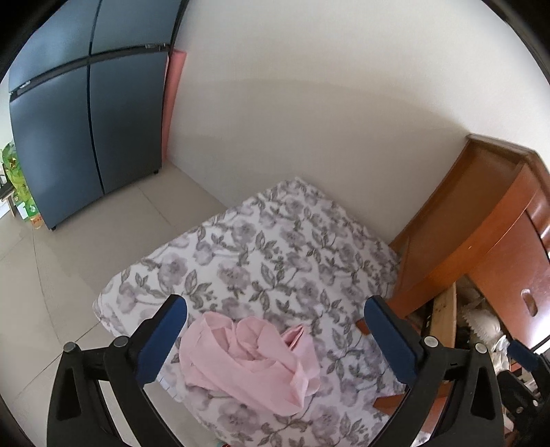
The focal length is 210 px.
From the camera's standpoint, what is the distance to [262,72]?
2.074 ft

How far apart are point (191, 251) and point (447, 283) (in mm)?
505

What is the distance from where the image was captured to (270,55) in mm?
573

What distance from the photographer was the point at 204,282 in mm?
405

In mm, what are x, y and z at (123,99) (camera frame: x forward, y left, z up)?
(646, 714, 652)

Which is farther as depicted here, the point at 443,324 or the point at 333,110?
the point at 333,110

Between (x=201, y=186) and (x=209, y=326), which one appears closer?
(x=209, y=326)

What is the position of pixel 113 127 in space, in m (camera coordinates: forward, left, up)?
(0.705, 0.784, 0.537)

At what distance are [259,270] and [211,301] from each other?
0.129m

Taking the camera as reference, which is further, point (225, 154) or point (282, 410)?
point (225, 154)

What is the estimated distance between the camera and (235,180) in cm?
101.3

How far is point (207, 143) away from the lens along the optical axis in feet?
3.298

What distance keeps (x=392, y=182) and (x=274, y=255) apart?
0.446 meters

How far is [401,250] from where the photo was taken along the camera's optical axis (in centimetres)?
64.7

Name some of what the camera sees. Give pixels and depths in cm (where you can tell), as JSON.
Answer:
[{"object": "dark fridge", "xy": [86, 120]}, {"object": "pink underwear", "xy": [254, 358], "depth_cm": 31.9}, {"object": "flowery blanket", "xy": [261, 248], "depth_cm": 50.5}]

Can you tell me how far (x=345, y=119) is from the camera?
0.574 meters

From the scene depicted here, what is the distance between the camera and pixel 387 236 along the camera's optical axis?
685 millimetres

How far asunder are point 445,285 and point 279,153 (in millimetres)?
721
